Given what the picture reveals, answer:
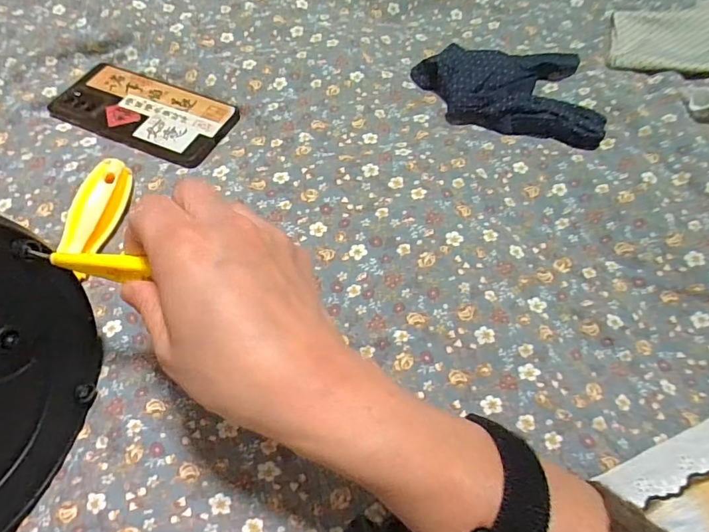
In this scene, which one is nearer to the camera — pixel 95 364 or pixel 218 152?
pixel 95 364

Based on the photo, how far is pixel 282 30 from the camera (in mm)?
451

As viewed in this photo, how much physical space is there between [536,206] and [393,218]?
119mm

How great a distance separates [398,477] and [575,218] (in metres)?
0.271

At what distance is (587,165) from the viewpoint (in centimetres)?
38.4

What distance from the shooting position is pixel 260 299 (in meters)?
0.188

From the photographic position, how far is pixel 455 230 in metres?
0.341

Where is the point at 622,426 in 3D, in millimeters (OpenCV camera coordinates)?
(171, 102, 298)

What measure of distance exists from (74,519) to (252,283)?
0.640 feet

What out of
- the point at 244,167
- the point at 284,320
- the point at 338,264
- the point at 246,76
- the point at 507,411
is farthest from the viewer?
the point at 246,76

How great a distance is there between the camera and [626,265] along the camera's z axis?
1.148 feet

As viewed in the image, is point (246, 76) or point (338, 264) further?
point (246, 76)

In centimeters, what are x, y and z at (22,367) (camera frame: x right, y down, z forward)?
(-18.1, 5.6, 24.6)

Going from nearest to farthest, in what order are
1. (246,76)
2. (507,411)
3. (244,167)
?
(507,411), (244,167), (246,76)

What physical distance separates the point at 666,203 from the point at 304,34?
0.345 meters

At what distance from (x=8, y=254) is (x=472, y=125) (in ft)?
1.151

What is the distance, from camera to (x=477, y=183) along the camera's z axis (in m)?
0.364

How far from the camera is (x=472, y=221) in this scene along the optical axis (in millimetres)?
349

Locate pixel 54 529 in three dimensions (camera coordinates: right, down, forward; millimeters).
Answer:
(-173, 152, 259)

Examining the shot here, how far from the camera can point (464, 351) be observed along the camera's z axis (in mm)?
307

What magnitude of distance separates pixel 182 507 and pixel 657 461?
293 mm

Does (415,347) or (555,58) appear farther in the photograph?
(555,58)

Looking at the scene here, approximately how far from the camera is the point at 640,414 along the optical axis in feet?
0.994
